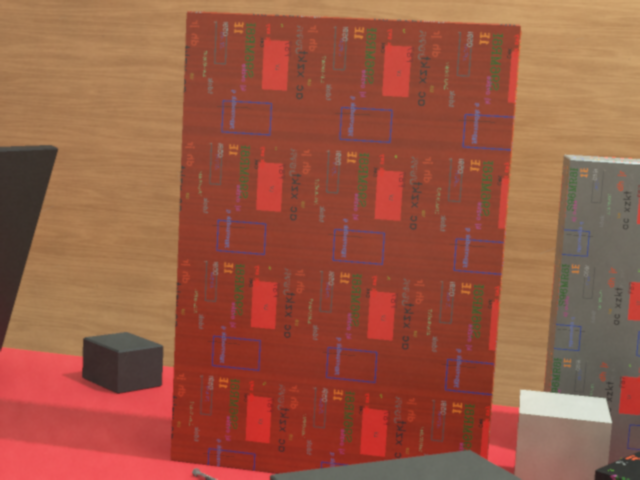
Distance to the block @ [122, 362] exceeds distance to the spot at pixel [403, 426] by how much?
[A] 0.17 meters
[B] 0.33 meters
A
Please tell me whether the spot at pixel [550, 72] or the cube @ [561, 436] is farther from the camera.
[A] the cube @ [561, 436]
[B] the spot at pixel [550, 72]
B
What's the depth to the box @ [339, 238]?
[A] 0.96 meters
[B] 0.64 meters
B
How far is the cube @ [561, 436] to the box @ [339, 238]?
[A] 0.46 meters
[B] 0.18 meters
[C] 0.29 meters
B
What's the distance between the spot at pixel [97, 365] and the block @ [122, 362]?
[A] 0.03 meters
[B] 0.02 meters
A
Which object has the greater depth, the spot at pixel [168, 202] or the spot at pixel [247, 257]?
[A] the spot at pixel [247, 257]
[B] the spot at pixel [168, 202]
B
